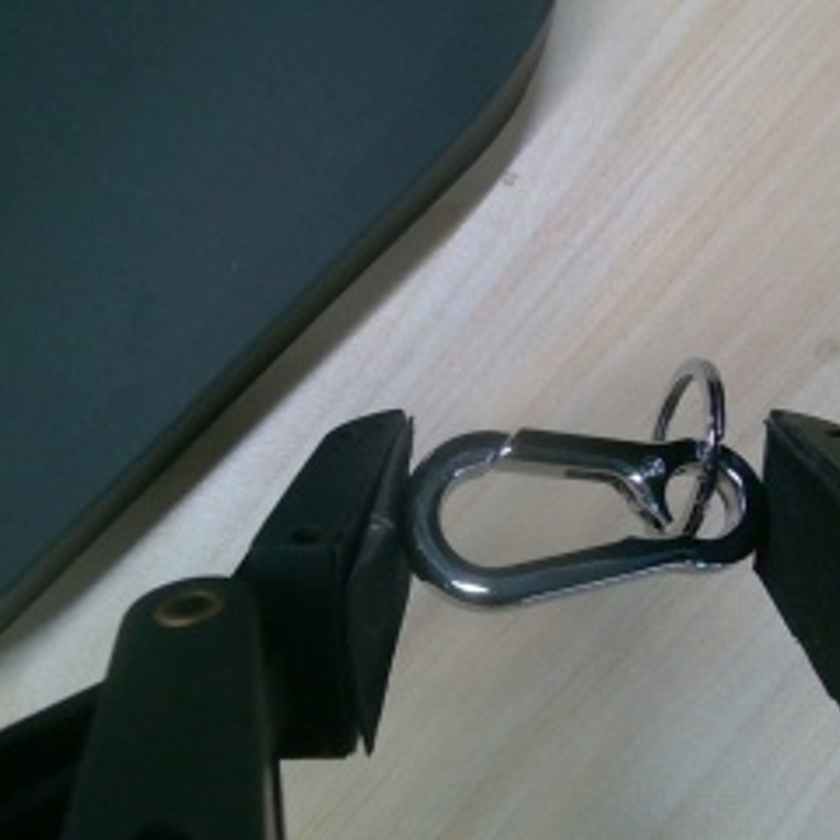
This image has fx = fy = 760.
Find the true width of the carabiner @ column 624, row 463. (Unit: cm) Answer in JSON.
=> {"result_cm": 1.8}
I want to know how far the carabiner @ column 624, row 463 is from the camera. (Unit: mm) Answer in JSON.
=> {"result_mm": 96}
